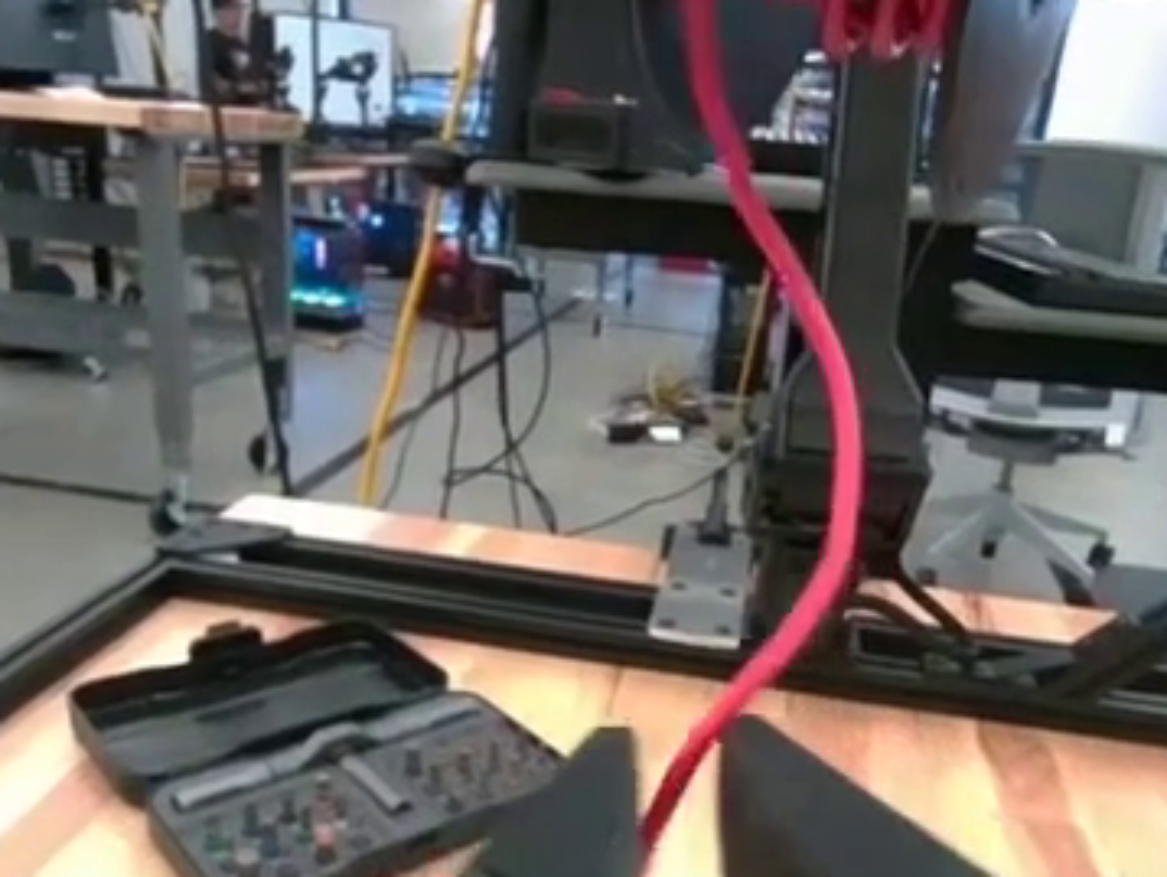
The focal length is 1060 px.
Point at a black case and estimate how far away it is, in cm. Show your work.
Position in the image: (174, 718)
Endpoints: (84, 750), (393, 636)
Size in the image = sqrt((393 - 84)**2 + (750 - 636)**2) = 329 px
True size ~ 16.4 cm
Depth = focal length * true size / size in the image = 1060 * 16.4 / 329 = 52.8 cm
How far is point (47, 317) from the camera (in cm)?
301.9
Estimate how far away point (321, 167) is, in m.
4.278
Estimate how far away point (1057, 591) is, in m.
2.686
